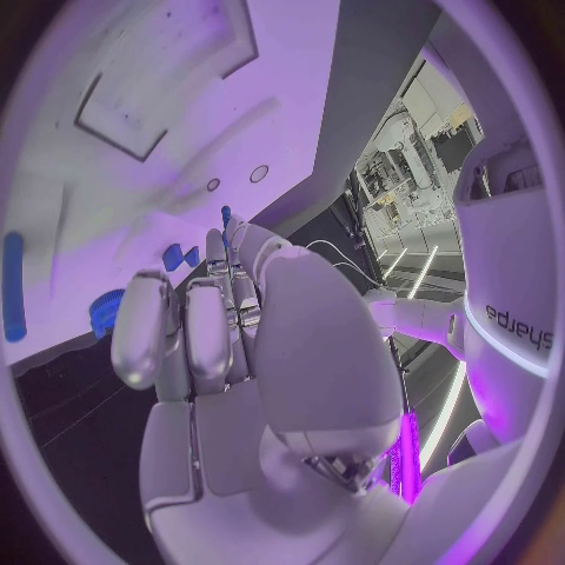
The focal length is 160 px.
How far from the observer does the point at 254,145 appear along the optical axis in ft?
0.38

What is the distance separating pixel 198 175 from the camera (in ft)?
0.34

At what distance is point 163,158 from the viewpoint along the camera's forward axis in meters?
0.07

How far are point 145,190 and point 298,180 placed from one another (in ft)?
0.71

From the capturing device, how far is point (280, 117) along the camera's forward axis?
0.336ft

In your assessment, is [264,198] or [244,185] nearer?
[244,185]

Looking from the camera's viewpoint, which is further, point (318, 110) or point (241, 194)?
point (241, 194)

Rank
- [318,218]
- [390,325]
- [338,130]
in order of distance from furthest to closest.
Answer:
[318,218], [390,325], [338,130]

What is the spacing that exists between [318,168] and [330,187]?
174 millimetres

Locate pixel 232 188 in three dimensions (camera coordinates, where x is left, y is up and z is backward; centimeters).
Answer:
(4.5, 7.5, -14.8)

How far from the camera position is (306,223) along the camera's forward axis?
64.0 cm

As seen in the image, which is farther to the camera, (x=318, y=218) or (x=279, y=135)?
(x=318, y=218)

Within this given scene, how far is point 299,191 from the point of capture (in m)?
0.28

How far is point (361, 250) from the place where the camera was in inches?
25.86

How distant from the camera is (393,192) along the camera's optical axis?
234.5cm

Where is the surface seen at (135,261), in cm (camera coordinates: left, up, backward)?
(15.0, 1.7, -13.0)

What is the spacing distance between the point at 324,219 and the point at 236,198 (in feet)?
1.85

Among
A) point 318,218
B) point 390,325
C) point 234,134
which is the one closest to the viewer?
point 234,134

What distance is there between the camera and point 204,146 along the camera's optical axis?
0.09m

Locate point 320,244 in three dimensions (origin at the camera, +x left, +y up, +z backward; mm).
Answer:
(-185, 126, -651)

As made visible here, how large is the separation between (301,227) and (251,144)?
553mm

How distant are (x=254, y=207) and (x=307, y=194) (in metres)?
0.17

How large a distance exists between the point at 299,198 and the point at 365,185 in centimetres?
278.3
